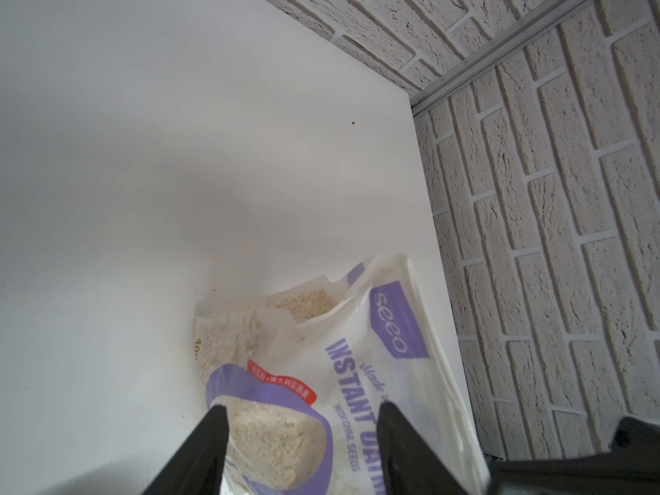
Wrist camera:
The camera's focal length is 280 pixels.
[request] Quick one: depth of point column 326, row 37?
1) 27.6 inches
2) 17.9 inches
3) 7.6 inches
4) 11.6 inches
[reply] 2)
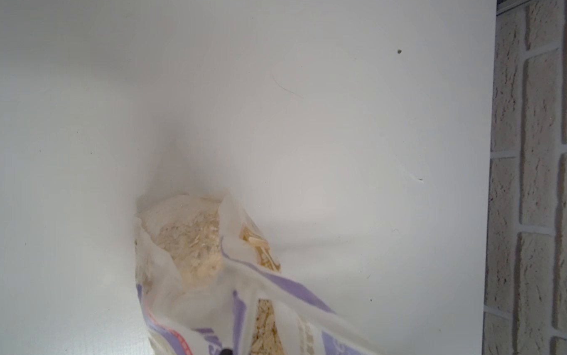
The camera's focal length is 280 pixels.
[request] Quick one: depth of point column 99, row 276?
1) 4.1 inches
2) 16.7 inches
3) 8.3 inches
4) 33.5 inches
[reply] 3)
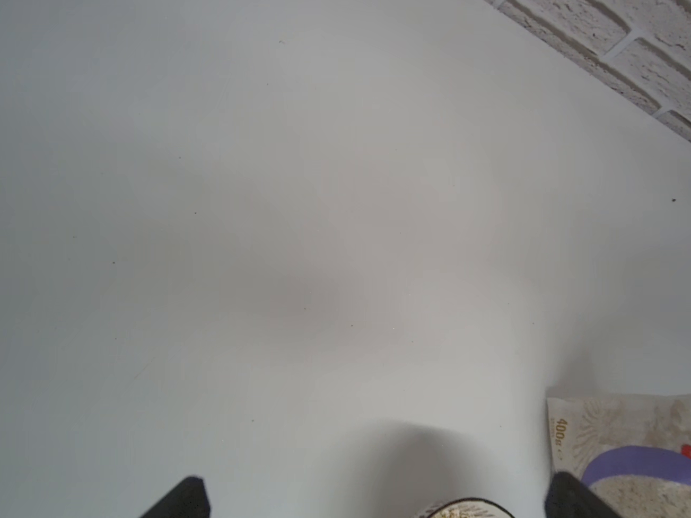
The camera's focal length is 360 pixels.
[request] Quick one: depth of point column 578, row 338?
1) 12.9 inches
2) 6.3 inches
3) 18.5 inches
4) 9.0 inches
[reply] 1)
